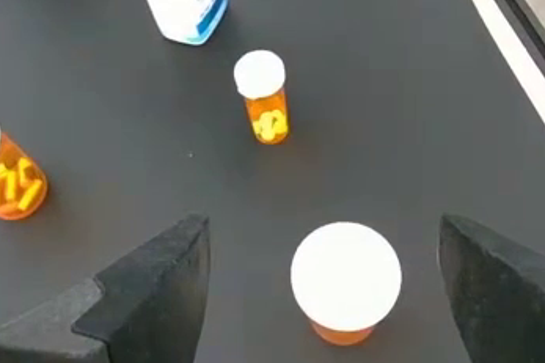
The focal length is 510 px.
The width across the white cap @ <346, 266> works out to 1.8 inches.
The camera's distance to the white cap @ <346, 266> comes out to 8.4 inches.
